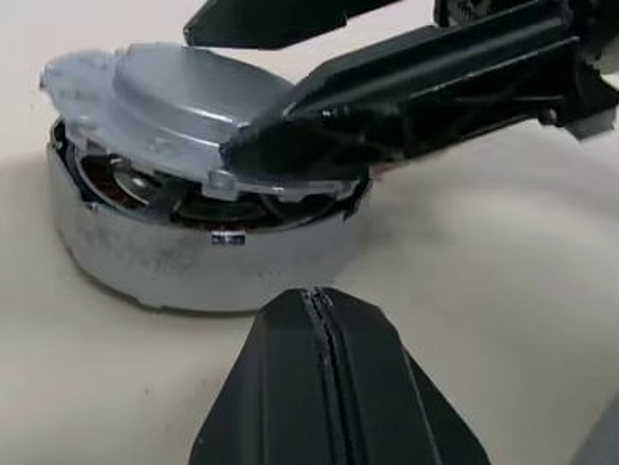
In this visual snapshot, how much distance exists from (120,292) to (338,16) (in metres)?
0.105

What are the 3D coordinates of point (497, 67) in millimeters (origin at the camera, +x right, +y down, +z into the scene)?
(37, -33, 129)

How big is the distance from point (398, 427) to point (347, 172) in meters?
0.085

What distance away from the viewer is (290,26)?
0.627 ft

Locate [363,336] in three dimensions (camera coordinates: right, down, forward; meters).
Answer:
(0.006, 0.013, 0.076)

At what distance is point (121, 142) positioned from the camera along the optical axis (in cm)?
14.7

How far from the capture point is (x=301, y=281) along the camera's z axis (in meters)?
0.169

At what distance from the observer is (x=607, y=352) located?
0.605ft

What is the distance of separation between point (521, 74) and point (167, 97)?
80 millimetres

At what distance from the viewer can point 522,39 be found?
0.431 feet

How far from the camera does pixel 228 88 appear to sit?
0.546ft

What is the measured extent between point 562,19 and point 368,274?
88mm

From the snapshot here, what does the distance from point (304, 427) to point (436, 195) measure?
0.605 feet

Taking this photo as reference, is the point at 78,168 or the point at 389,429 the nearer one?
the point at 389,429

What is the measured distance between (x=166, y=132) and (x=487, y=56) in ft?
0.241

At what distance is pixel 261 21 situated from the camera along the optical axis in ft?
0.620

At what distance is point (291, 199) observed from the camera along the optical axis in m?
0.155

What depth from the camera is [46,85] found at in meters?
0.162

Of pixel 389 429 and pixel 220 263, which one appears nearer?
pixel 389 429

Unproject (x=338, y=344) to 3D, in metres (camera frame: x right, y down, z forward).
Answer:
(0.003, 0.013, 0.075)
